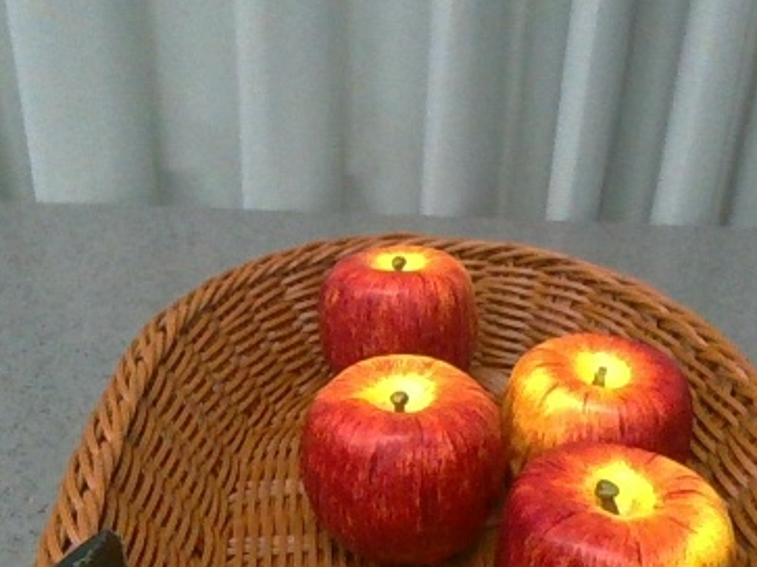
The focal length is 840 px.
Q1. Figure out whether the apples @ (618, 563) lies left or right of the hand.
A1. Pretty sure it's right.

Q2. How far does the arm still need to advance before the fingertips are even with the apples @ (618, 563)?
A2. 8.4 centimeters forward.

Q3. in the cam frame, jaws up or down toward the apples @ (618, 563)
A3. Down, in the image.

